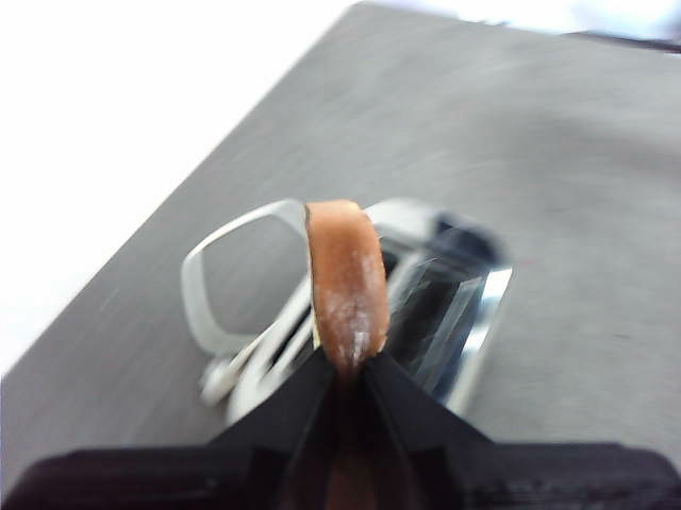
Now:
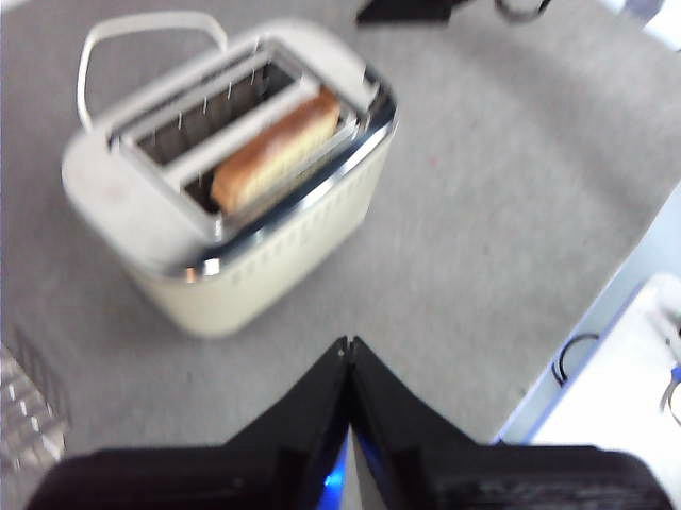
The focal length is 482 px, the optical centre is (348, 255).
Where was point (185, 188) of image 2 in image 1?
hidden
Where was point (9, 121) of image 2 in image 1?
[153, 348]
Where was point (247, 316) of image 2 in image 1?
hidden
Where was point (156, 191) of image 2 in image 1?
hidden
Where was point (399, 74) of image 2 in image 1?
[471, 192]
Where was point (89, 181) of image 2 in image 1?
hidden
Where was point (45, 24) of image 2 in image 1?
[158, 252]
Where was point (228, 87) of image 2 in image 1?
hidden
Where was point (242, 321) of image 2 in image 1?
hidden
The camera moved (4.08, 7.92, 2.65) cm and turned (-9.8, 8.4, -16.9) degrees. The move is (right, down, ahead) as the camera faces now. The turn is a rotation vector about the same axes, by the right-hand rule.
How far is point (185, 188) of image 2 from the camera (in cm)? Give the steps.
Match in image 1: hidden, so can't triangulate
Depth: about 33.9 cm
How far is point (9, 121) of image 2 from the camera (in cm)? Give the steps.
Match in image 1: (153, 348)
Lens distortion: small
Without the rotation = (153, 348) rotated by (9.8, -8.4, 16.9) degrees = (60, 194)
Parallax in y = 194 - 121 = 73 px
Pixels from centre = 194 - 255 = -61 px
Depth = (focal length * move down - pixels from centre * move ahead) / parallax = (482 * 7.92 - (-61) * 2.65) / 73 = (3817.44 - (-161.65)) / 73 = 3979.09 / 73 = 54.5 cm
